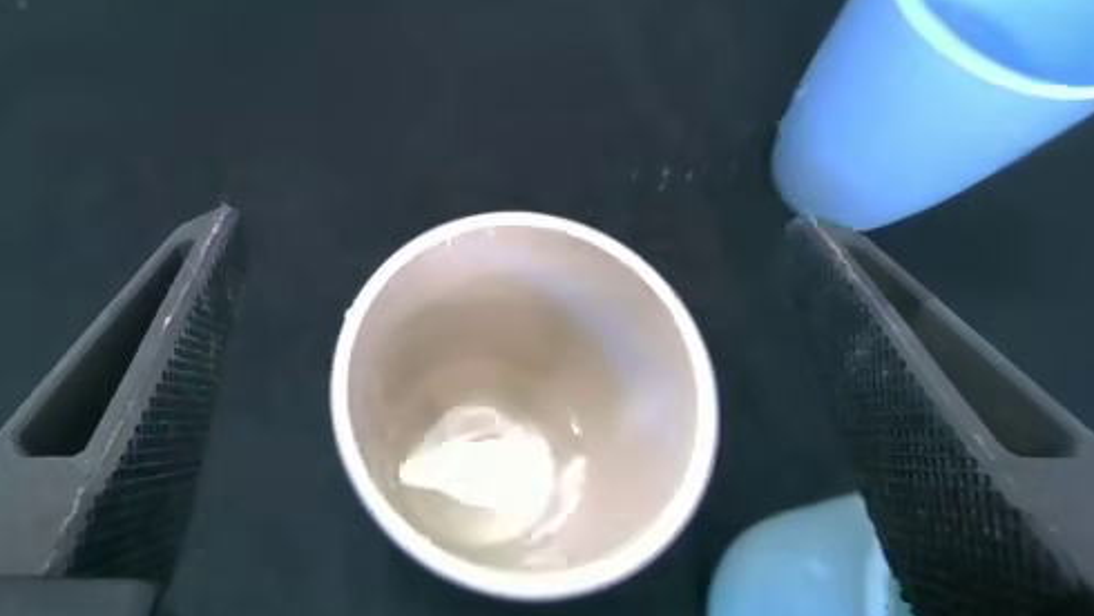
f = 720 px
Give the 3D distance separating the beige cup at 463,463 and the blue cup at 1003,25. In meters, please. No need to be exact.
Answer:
~0.23 meters.
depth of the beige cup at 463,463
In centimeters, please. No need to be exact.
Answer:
~23 centimeters.
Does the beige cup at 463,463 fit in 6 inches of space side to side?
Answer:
Yes.
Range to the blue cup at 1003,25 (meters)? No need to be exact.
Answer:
~0.23 meters.
